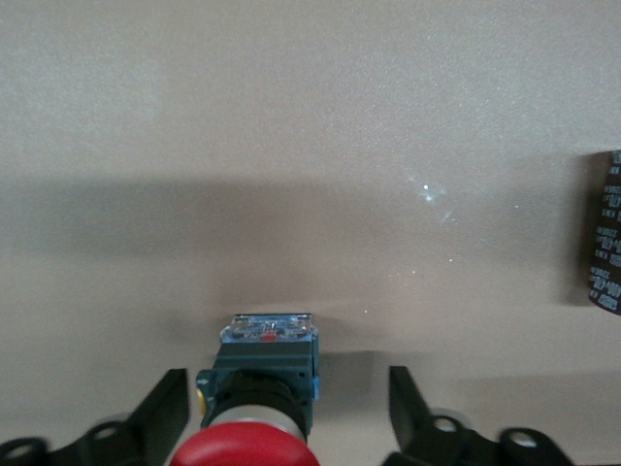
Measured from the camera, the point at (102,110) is 139 mm away.
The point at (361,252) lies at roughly 152 mm from the camera.
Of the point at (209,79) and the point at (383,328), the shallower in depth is the point at (209,79).
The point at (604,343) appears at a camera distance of 162 mm.
